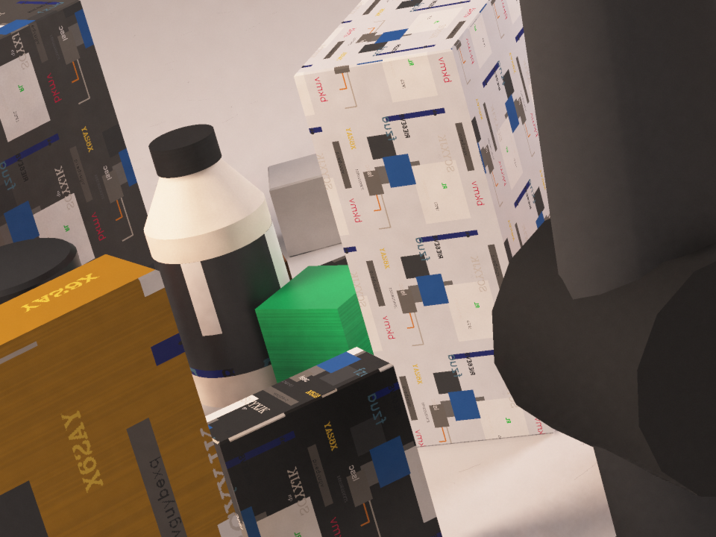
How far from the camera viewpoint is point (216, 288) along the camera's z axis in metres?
1.216

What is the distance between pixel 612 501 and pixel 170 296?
0.379 m

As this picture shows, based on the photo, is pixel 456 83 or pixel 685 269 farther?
pixel 456 83

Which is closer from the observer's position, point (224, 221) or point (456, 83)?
point (456, 83)

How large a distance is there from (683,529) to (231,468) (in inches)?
7.11

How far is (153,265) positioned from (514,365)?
486 millimetres

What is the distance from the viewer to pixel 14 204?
1.297 meters

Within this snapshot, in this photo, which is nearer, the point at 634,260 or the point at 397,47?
the point at 634,260

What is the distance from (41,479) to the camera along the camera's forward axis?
865 mm

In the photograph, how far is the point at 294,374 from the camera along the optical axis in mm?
1221

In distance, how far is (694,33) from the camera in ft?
2.726

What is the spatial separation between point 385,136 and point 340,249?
1.005ft

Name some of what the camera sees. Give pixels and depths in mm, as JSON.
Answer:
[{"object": "block", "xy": [302, 206], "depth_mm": 1390}]

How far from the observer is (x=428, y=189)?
1.093 meters

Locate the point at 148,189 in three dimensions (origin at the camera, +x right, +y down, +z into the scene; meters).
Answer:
(-0.119, -0.045, 1.568)

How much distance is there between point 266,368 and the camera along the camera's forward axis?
4.043 feet

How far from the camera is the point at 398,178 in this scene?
3.593 feet

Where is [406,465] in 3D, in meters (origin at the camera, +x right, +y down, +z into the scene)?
(0.018, 0.072, 1.012)
